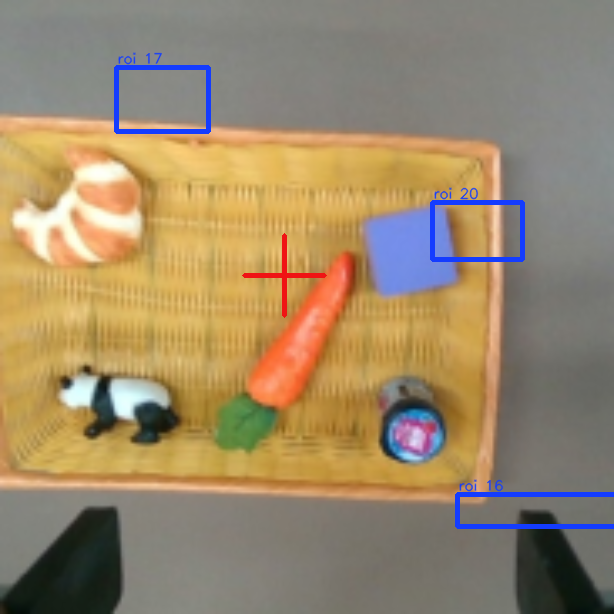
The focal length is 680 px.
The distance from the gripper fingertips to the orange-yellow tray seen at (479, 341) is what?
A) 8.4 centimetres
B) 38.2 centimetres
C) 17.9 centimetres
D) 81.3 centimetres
B) 38.2 centimetres
